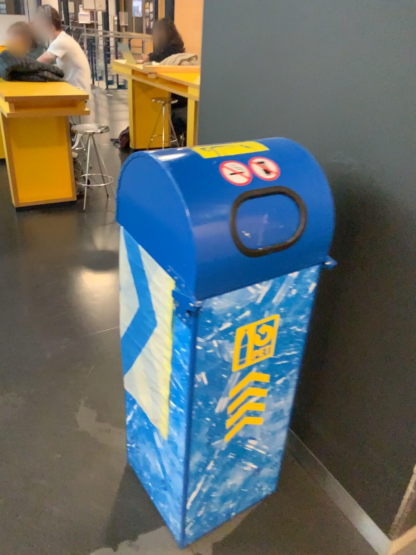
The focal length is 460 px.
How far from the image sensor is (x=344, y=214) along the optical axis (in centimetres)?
119

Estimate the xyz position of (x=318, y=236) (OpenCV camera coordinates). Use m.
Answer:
(0.24, -0.08, 1.00)

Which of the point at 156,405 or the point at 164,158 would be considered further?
the point at 156,405

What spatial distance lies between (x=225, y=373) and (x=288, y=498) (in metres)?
0.68

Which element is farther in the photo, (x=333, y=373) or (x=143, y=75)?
(x=143, y=75)

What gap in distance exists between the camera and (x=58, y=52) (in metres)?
3.70

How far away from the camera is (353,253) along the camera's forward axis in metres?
1.20

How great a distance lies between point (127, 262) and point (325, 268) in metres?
0.47

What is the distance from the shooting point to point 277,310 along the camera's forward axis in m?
1.06

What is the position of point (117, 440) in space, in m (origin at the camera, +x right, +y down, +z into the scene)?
(-0.32, 0.60, 1.64)

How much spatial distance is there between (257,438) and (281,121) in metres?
0.91

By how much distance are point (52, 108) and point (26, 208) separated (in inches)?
36.6

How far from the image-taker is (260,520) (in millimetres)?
1402

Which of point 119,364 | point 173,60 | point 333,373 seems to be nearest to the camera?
point 333,373

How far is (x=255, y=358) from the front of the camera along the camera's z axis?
1125 mm

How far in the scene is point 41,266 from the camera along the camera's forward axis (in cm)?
274

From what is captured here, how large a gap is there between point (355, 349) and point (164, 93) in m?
3.82

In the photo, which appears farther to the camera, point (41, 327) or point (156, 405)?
point (41, 327)

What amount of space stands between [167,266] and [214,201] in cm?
18

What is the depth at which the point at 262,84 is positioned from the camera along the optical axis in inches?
55.2

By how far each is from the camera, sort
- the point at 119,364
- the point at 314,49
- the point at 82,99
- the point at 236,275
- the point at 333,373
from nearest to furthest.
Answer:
the point at 236,275 → the point at 314,49 → the point at 333,373 → the point at 119,364 → the point at 82,99

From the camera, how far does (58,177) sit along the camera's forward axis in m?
3.59

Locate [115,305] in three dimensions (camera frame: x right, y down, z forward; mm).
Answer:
(-476, 177, 2371)
